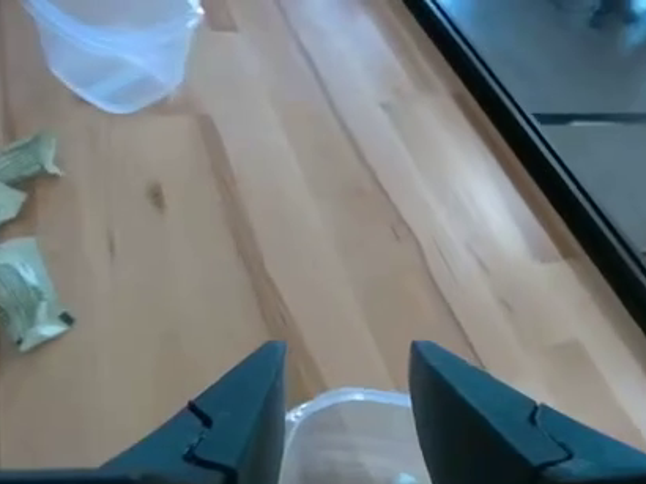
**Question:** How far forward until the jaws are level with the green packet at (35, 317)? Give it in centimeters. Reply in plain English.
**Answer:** In the gripper's forward direction, the gap from the tips to the green packet at (35, 317) measures 10.7 centimeters.

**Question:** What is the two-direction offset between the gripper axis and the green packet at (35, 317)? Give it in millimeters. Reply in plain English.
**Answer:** To line the gripper up with the green packet at (35, 317) in its own frame, it should move 131 millimeters left and 38 millimeters down.

